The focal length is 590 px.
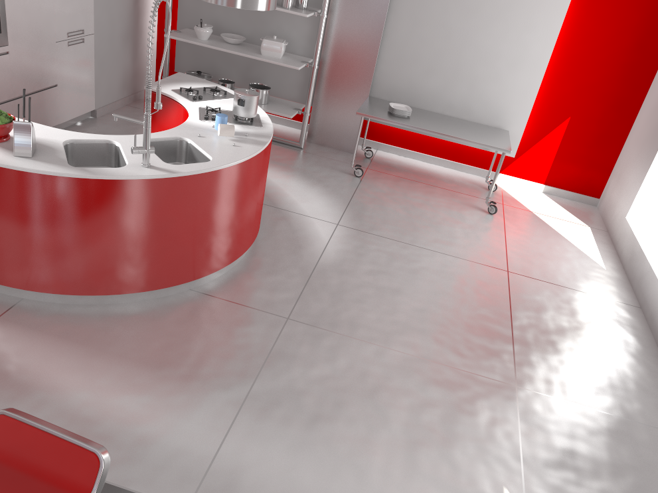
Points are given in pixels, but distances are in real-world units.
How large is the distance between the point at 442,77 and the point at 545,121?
1.28 m

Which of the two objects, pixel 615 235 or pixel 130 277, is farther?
pixel 615 235

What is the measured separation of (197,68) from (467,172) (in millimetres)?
3351

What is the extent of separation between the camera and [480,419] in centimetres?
334

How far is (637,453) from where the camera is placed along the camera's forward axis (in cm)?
334

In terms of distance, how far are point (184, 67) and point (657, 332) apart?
18.1 feet

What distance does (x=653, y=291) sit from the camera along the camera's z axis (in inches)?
184

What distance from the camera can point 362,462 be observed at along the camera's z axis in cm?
292

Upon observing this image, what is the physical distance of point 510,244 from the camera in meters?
5.43

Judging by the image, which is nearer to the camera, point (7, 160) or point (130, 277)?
point (7, 160)

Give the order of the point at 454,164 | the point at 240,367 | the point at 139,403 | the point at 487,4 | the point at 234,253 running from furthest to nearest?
the point at 454,164
the point at 487,4
the point at 234,253
the point at 240,367
the point at 139,403

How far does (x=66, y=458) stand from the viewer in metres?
1.72

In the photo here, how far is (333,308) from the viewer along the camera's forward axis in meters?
4.02

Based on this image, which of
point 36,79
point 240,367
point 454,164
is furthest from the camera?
point 454,164

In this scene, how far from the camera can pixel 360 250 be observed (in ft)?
15.8

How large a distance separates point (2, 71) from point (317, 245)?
2.91 meters

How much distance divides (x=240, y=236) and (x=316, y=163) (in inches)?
94.3

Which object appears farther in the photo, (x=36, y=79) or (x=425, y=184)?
(x=425, y=184)

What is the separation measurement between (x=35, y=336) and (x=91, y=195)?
851mm

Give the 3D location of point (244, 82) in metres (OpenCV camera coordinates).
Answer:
(-0.96, -1.88, 6.75)

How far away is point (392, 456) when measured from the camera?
299 cm

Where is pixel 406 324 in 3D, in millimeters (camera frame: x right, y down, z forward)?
(526, 535, 4016)

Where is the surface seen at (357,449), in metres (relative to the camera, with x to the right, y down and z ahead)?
(0.15, 1.03, 2.99)
